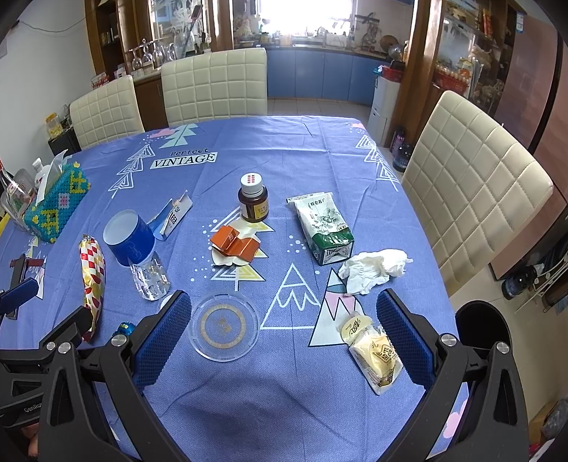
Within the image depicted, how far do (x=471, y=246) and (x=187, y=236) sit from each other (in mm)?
546

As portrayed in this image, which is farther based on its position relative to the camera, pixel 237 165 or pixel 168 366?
pixel 237 165

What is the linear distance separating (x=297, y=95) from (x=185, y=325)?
320.5cm

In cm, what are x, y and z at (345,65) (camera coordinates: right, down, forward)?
(79.9, -213.9, 229.0)

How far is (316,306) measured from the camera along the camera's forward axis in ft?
0.871

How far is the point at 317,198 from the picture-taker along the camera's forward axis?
13.31 inches

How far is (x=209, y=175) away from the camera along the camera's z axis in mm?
422

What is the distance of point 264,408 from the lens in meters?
0.189

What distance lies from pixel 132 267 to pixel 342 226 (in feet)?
0.982

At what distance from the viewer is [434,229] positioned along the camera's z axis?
502 millimetres

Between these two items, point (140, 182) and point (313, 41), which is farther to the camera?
point (313, 41)

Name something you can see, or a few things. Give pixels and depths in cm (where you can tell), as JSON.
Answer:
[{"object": "dark bin", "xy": [484, 323]}, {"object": "crumpled white tissue", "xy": [372, 269], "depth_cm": 27.8}, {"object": "green-white carton", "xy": [326, 225], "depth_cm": 30.6}, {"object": "yellow snack packet", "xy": [376, 350], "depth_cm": 20.7}]

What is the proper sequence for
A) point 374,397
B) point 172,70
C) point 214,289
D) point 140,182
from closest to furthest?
1. point 374,397
2. point 214,289
3. point 140,182
4. point 172,70

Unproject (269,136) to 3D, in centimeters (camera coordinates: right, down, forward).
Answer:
(-3.4, -22.9, 51.8)

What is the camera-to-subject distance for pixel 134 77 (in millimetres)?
1108

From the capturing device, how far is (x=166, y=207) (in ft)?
1.103

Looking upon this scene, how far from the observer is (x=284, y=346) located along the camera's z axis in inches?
9.27

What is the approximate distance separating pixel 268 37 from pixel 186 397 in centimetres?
354.3
